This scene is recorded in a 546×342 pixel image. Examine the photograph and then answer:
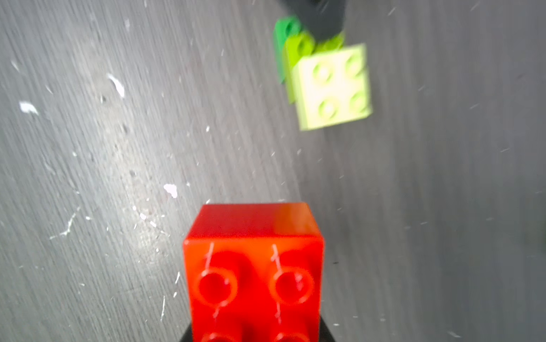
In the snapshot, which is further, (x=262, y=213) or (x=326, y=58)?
(x=326, y=58)

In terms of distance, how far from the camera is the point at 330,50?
0.135 meters

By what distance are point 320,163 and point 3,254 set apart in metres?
0.241

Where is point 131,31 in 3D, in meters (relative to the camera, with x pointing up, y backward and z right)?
(0.087, -0.158, -0.095)

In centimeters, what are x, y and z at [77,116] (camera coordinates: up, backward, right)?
(3.5, -16.1, -13.6)

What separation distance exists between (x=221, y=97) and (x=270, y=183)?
68 millimetres

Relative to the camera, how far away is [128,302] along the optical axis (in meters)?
0.181

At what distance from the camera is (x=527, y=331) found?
221 millimetres

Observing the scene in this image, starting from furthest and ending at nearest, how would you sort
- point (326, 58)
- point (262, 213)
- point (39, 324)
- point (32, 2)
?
point (39, 324) > point (32, 2) > point (326, 58) > point (262, 213)

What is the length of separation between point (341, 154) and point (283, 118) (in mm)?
51

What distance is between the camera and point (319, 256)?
60 mm

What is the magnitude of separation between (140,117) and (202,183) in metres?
0.060

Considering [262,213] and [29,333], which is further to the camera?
[29,333]

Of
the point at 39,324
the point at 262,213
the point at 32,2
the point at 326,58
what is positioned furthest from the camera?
the point at 39,324

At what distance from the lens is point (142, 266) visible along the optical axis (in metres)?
0.178

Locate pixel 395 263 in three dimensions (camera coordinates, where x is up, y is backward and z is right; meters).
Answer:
(-0.071, -0.199, 0.101)

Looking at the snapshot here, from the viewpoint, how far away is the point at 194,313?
0.060 m

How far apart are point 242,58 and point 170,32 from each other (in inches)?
1.99

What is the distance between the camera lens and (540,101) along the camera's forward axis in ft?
0.636

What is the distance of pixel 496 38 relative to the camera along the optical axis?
184 millimetres

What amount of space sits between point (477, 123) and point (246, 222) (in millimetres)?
214

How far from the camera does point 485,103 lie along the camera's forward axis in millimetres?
189

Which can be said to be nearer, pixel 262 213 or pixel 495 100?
pixel 262 213
